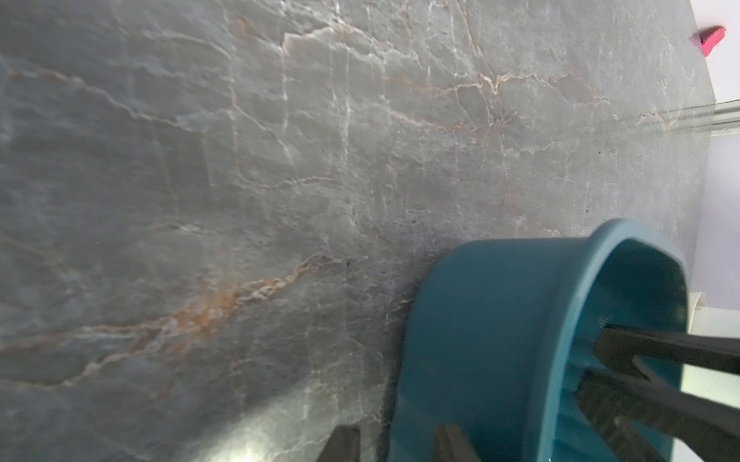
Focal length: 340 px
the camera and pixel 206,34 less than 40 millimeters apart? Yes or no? no
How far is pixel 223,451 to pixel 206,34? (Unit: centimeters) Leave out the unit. 10.3
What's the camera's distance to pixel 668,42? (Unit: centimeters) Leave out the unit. 32.9
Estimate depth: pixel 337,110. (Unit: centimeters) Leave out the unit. 11.1
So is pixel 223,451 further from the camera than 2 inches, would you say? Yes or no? yes
